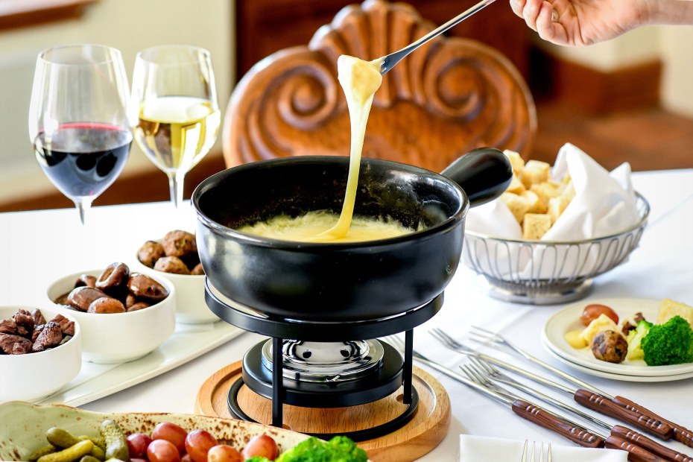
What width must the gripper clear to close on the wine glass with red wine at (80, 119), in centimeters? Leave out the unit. 9.2
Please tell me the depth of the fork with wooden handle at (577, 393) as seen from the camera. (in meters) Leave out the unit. 1.168
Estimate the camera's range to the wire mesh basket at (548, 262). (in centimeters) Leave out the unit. 132.7
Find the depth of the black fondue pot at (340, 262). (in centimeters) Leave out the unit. 102.1
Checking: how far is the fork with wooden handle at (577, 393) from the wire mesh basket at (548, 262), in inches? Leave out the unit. 7.5
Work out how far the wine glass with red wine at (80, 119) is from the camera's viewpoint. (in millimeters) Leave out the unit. 1305
